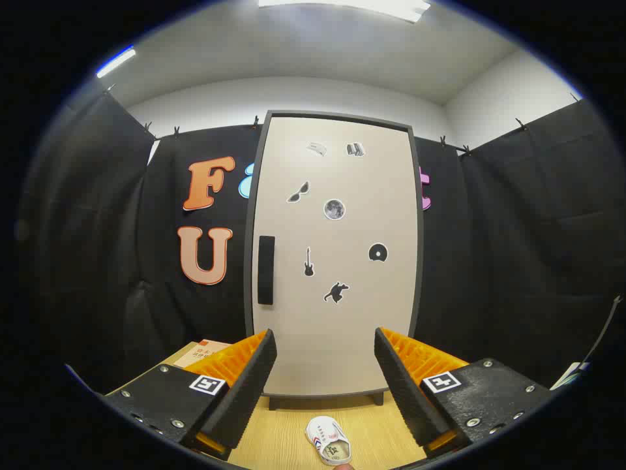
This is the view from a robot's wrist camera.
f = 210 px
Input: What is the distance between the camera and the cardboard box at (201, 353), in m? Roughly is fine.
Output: About 0.54 meters.
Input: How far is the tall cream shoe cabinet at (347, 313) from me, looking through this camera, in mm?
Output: That's 330 millimeters.
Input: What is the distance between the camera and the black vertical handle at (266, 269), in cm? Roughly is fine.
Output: 33 centimeters or so.
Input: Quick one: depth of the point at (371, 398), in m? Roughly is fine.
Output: The point at (371, 398) sits about 0.43 meters away.
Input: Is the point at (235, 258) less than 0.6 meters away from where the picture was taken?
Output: Nope.
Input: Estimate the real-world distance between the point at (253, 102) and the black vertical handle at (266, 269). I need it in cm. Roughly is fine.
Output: I'd say 165 centimeters.
